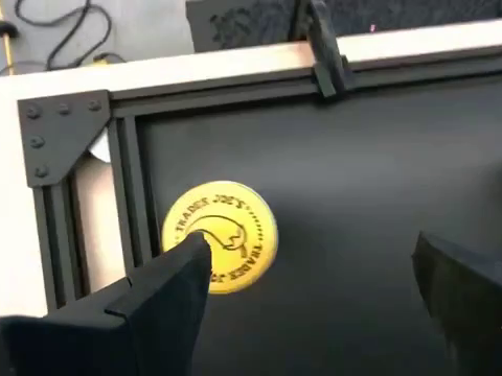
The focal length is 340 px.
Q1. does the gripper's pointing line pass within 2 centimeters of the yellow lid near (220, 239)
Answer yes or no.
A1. no

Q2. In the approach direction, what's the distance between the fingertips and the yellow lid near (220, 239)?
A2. 3.0 centimeters forward.

